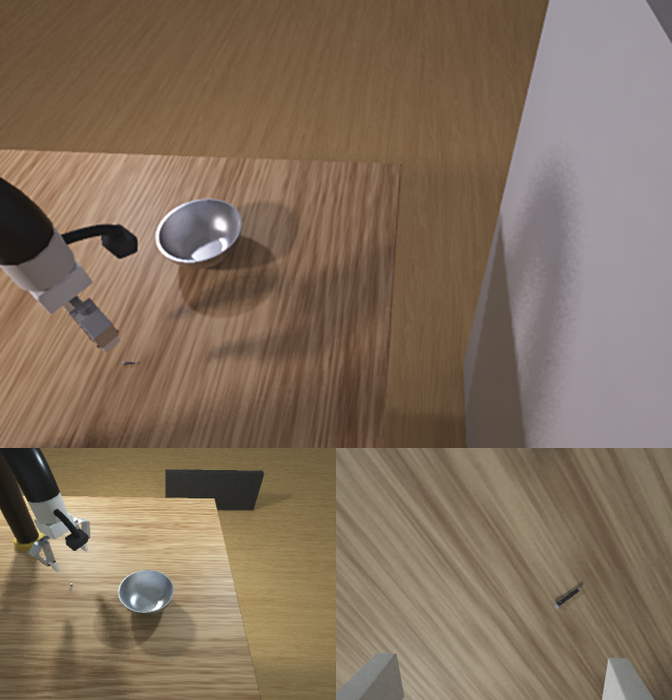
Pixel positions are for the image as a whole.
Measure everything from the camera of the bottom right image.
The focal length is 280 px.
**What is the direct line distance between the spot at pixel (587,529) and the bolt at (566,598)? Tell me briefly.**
Looks like 1.8 inches.

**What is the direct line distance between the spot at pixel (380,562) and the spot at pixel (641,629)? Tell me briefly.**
Looks like 6.9 inches.

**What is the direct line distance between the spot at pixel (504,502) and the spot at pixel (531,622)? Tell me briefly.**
Looks like 3.1 inches.

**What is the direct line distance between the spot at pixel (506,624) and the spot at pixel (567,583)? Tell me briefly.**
Looks like 2.0 inches.

